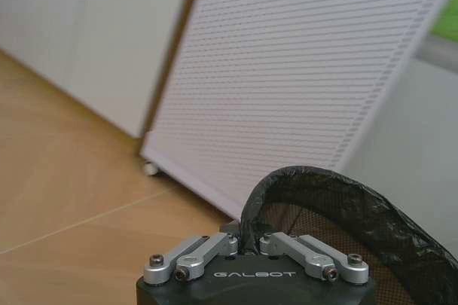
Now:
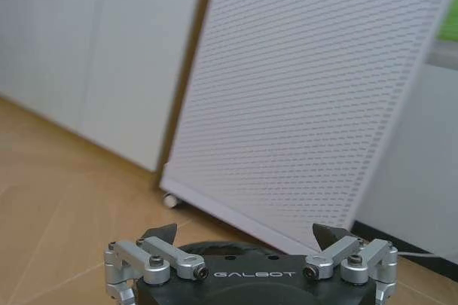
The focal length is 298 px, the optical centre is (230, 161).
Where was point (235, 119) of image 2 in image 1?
[220, 98]
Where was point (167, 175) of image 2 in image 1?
[149, 144]
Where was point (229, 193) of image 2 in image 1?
[206, 169]
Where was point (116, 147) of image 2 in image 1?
[102, 110]
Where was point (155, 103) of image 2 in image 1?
[144, 70]
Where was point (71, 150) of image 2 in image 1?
[57, 106]
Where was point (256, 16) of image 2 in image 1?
out of view
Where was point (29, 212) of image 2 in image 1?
[9, 168]
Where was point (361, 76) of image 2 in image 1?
[345, 73]
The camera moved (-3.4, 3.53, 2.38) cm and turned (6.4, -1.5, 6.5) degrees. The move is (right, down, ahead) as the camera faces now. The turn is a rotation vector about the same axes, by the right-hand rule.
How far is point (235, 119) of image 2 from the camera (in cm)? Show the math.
Match in image 1: (220, 98)
Lens distortion: small
Corrected for the turn = (220, 98) rotated by (-6.4, 1.5, -6.5) degrees = (223, 133)
Disparity in y = 133 - 119 = 14 px
Pixels from centre = 133 - 161 = -28 px
Depth = (focal length * move down - pixels from centre * move ahead) / disparity = (298 * 3.53 - (-28) * 2.38) / 14 = (1051.94 - (-66.64)) / 14 = 1118.58 / 14 = 79.9 cm
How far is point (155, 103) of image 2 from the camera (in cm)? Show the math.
Match in image 1: (144, 70)
Lens distortion: small
Corrected for the turn = (144, 70) rotated by (-6.4, 1.5, -6.5) degrees = (147, 115)
Disparity in y = 115 - 103 = 12 px
Pixels from centre = 115 - 161 = -46 px
Depth = (focal length * move down - pixels from centre * move ahead) / disparity = (298 * 3.53 - (-46) * 2.38) / 12 = (1051.94 - (-109.48)) / 12 = 1161.42 / 12 = 96.8 cm
